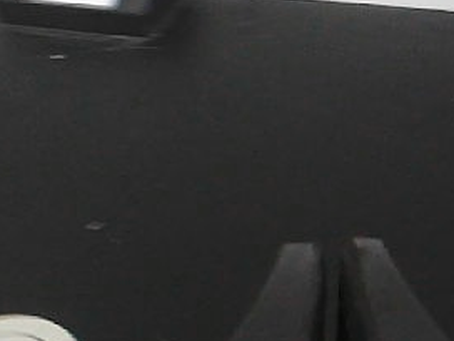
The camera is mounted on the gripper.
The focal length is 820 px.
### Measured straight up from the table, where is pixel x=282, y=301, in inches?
11.8

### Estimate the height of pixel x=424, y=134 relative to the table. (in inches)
0.0

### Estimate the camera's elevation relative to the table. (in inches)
14.9

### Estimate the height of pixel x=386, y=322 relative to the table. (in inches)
11.9

